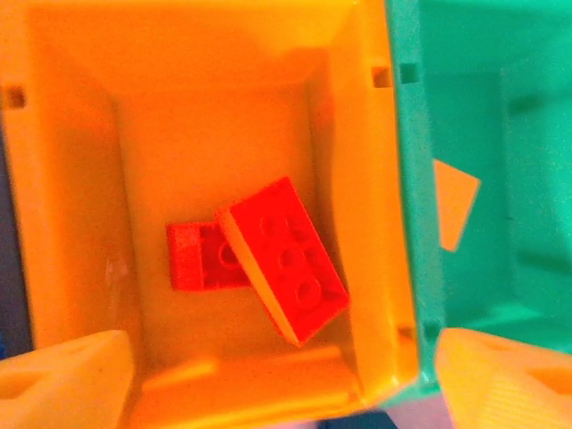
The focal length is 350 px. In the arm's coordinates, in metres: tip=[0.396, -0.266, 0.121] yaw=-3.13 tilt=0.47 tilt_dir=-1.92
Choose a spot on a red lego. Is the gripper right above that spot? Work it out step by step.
Red lego: pixel (286, 259)
Where the gripper would land: (260, 299)
Offset right in the picture ≈ 0.010 m
Offset up in the picture ≈ 0.017 m
Picture right, in the arm's axes = (cos(yaw), sin(yaw)) = (cos(-3.13), sin(-3.13)) = (-1.000, -0.012)
Picture up, in the arm's axes = (-sin(yaw), cos(yaw)) = (0.012, -1.000)
Move = offset right · picture right + offset up · picture up = 0.010 · (-1.000, -0.012) + 0.017 · (0.012, -1.000) = (-0.010, -0.017) m
New position = tip + move = (0.396, -0.266) + (-0.010, -0.017) = (0.386, -0.283) m
Distance to move = √((-0.010)² + (-0.017)²) = 0.01972 m
Lined up (within 0.02 m)? 0.01972 < 0.02, so yes
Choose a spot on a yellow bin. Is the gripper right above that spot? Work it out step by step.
Yellow bin: pixel (71, 178)
Where the gripper would land: (260, 299)
Offset right in the picture ≈ -0.065 m
Offset up in the picture ≈ 0.049 m
Picture right, in the arm's axes = (cos(yaw), sin(yaw)) = (cos(-3.13), sin(-3.13)) = (-1.000, -0.012)
Picture up, in the arm's axes = (-sin(yaw), cos(yaw)) = (0.012, -1.000)
Move = offset right · picture right + offset up · picture up = -0.065 · (-1.000, -0.012) + 0.049 · (0.012, -1.000) = (0.066, -0.048) m
New position = tip + move = (0.396, -0.266) + (0.066, -0.048) = (0.462, -0.314) m
Distance to move = √(0.066² + (-0.048)²) = 0.082 m
Lined up (within 0.02 m)? 0.082 ≥ 0.02, so no
